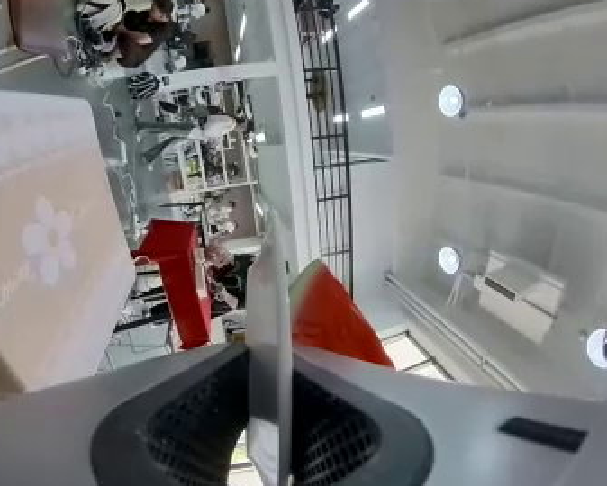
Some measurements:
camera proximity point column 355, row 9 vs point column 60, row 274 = point column 60, row 274
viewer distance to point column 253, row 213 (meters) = 7.10
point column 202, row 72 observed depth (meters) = 3.86
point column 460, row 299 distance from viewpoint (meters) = 5.62
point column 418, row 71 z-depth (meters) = 5.40
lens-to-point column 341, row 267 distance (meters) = 6.34
